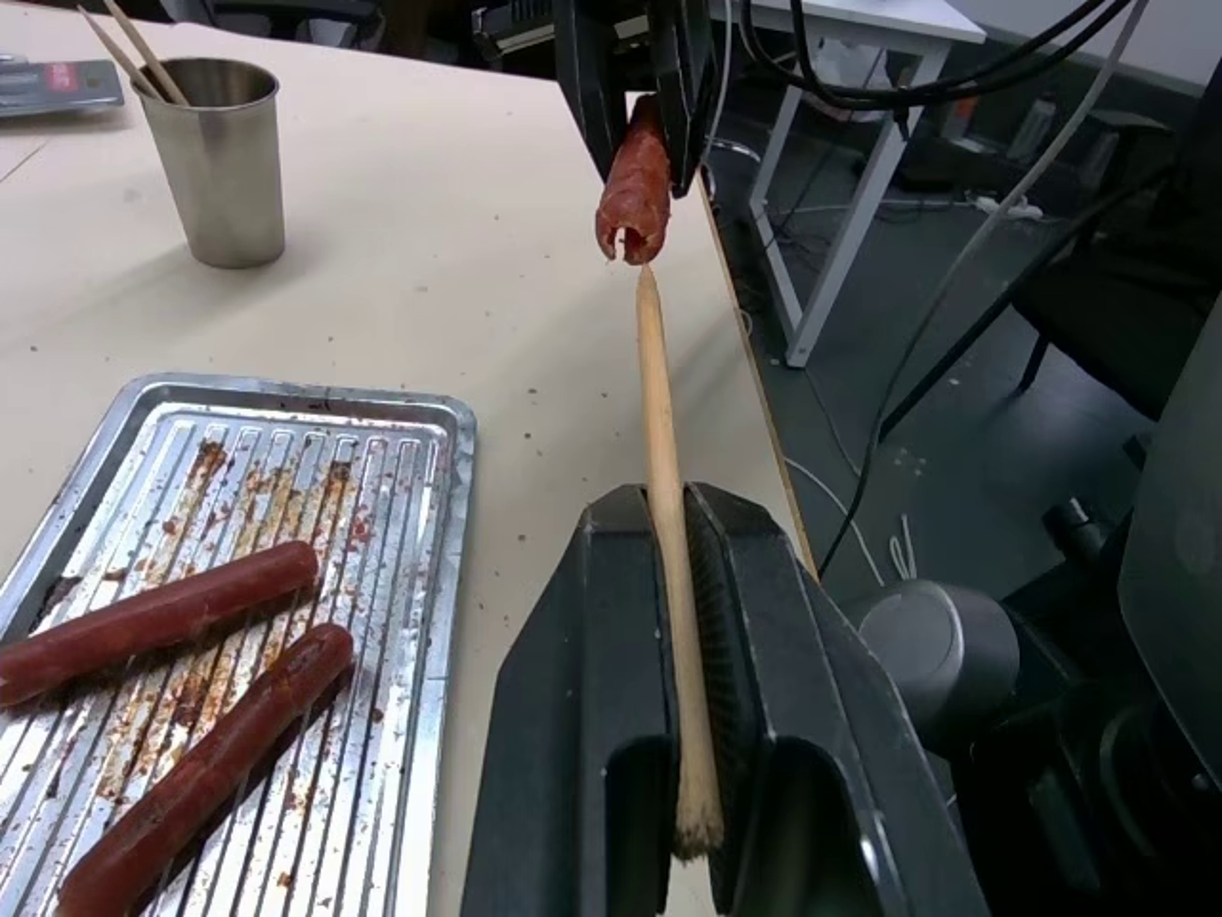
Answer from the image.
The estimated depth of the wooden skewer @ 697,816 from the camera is 6.4 cm.
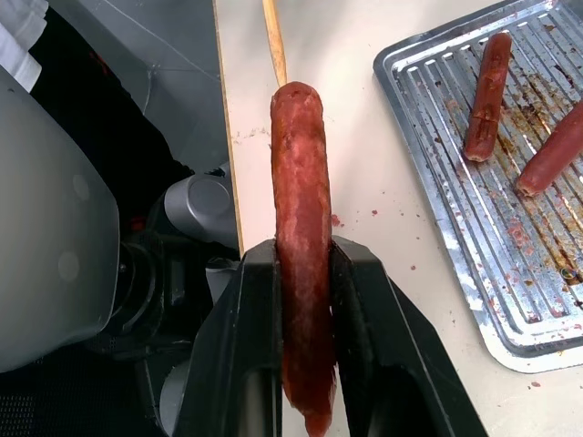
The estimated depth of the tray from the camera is 20.5 cm.
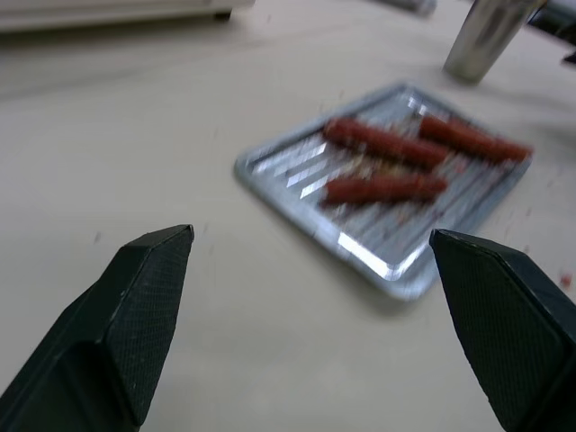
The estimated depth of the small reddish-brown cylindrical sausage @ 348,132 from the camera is 29.6 cm.
